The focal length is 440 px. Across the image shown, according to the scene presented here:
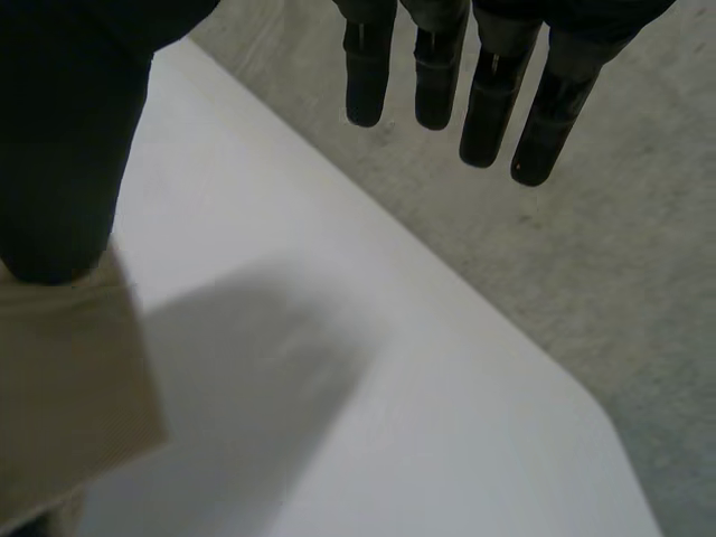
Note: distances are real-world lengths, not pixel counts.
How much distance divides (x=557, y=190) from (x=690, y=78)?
166mm

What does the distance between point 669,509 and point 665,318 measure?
268mm

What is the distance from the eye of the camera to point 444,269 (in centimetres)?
55.1

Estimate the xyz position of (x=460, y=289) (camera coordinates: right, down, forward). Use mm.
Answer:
(129, 29, 535)

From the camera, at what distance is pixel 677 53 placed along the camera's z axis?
45.4cm

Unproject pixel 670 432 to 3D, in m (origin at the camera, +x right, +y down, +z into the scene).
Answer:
(0.399, 0.211, 0.550)

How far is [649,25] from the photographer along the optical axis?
17.97 inches

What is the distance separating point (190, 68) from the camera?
0.53 metres

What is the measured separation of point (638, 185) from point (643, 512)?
0.34 metres

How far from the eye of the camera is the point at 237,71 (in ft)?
1.95

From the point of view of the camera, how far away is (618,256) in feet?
1.70

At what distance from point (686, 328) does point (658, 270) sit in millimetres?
79

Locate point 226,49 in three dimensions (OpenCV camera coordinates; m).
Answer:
(-0.173, -0.292, 0.593)

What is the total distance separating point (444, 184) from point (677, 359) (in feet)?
1.16

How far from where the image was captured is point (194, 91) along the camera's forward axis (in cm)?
49.4

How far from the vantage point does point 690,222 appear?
1.600 feet

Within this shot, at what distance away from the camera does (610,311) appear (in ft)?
1.76

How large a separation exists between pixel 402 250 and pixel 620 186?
0.26 meters
